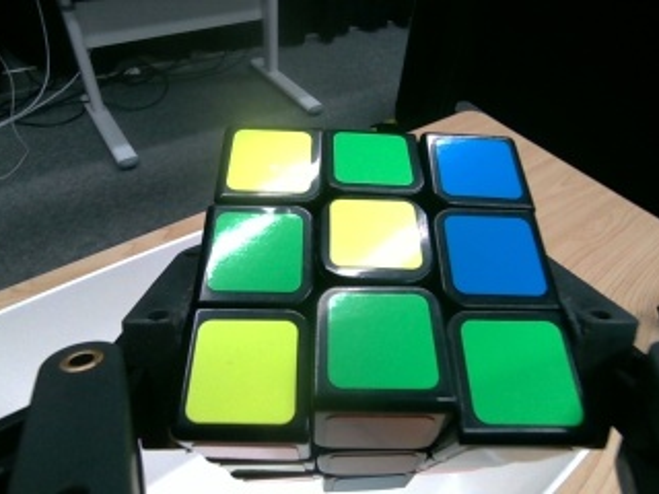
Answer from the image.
| measured depth of the spot at <478, 359> (feet) | 0.2 |
| the spot at <309, 40> to the spot at <501, 145> dist (feet) | 7.9 |
| closer to camera (the spot at <309, 40> vs the spot at <291, 106>) | spot at <291, 106> |
| the spot at <501, 145> vs the spot at <134, 198> farther | spot at <134, 198> |
| spatial distance the spot at <449, 83> to the spot at <281, 239> (feet) | 4.9 |
| the spot at <449, 83> depth (feet) | 4.7 |
| spatial distance the spot at <134, 198> to the spot at <291, 106> (feet) | 2.5 |
